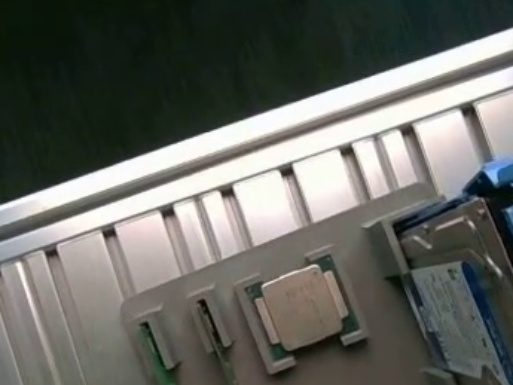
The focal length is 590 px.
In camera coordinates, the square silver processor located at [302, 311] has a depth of 34.7 cm.
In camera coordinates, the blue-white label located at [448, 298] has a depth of 28.3 cm.
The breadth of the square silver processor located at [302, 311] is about 4.8 cm.
